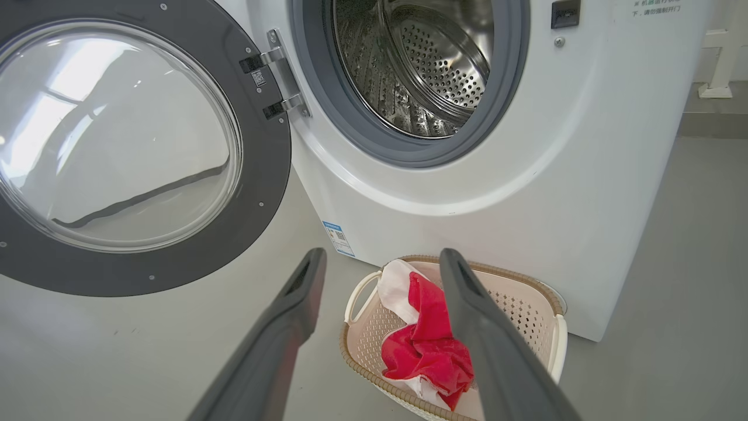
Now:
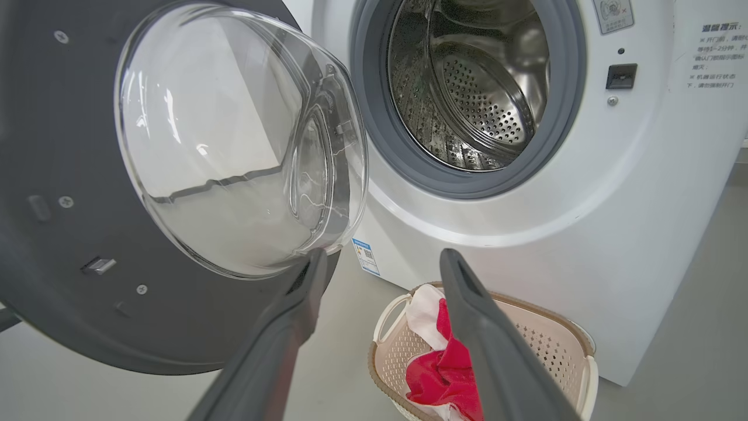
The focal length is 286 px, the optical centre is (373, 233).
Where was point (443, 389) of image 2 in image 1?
[415, 362]
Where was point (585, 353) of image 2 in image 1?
[555, 312]
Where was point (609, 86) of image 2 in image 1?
[554, 26]
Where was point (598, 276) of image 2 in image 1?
[561, 233]
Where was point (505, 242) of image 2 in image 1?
[469, 208]
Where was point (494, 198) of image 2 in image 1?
[453, 163]
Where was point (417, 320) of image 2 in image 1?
[389, 296]
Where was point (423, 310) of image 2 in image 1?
[394, 286]
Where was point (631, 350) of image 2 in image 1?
[600, 305]
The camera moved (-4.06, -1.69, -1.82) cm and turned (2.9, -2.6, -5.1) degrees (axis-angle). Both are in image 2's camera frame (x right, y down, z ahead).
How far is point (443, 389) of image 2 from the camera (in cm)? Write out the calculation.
In image 1: (415, 362)
Lens distortion: small
With the camera's turn undone = (415, 362) rotated by (-2.9, 2.6, 5.1) degrees = (417, 385)
Disparity in x = 417 − 443 = -26 px
Pixels from centre = 417 − 373 = 44 px
Depth = (focal length × move right − pixels from centre × move ahead) / disparity = (286 × (-4.06) − 44 × (-1.82)) / (-26) = (-1161.16 − (-80.08)) / (-26) = -1081.08 / (-26) = 41.6 cm
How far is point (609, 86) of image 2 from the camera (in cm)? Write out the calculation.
In image 1: (554, 26)
Lens distortion: too large to triangulate
Depth ≈ 28.0 cm
